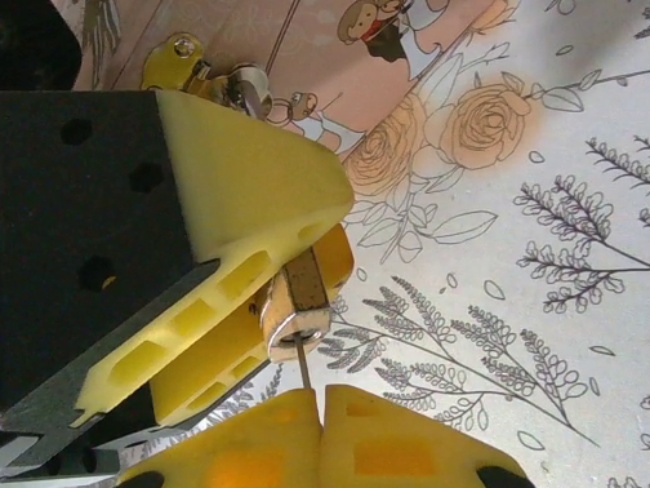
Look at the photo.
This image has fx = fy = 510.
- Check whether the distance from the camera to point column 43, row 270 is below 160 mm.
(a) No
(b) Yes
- b
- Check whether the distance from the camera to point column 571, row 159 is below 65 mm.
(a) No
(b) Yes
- a
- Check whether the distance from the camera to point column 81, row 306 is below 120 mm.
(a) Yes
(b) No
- a
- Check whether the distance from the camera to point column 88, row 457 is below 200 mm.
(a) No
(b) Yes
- b
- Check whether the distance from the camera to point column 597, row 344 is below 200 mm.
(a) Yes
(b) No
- a
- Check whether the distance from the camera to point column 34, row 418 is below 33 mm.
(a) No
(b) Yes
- a
